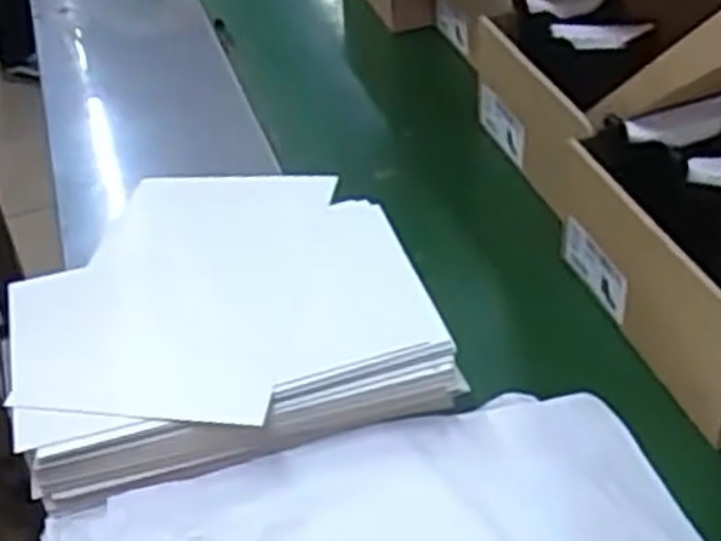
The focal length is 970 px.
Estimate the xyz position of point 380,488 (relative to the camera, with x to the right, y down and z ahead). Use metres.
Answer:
(0.013, 0.148, 0.658)

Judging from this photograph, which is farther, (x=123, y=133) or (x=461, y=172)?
(x=123, y=133)

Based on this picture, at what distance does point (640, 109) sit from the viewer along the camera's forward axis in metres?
0.74

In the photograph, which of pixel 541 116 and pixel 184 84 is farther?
pixel 184 84

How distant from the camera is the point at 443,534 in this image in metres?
0.63

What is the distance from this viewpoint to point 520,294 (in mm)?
1037

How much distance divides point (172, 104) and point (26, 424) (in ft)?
3.49

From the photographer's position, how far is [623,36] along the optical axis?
922mm

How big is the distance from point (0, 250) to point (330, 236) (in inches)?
19.41

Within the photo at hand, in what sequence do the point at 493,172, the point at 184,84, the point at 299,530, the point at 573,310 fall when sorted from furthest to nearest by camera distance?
1. the point at 184,84
2. the point at 493,172
3. the point at 573,310
4. the point at 299,530

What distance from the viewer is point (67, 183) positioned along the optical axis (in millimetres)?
1026

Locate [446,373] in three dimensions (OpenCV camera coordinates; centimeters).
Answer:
(6.2, 7.5, 70.5)

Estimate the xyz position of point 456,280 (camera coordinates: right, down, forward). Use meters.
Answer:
(0.111, 0.012, 1.133)

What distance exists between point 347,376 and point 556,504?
0.553 ft

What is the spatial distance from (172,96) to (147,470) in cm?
106.2

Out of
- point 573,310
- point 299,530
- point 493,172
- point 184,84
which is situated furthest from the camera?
point 184,84

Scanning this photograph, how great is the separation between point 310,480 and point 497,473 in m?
0.13

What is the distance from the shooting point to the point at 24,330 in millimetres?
785

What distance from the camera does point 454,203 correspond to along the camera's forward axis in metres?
1.19

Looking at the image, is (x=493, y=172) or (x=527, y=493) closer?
(x=527, y=493)

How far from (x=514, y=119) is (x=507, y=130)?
0.02m

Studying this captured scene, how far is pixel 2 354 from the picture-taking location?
1217mm

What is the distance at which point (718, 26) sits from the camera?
2.079 feet
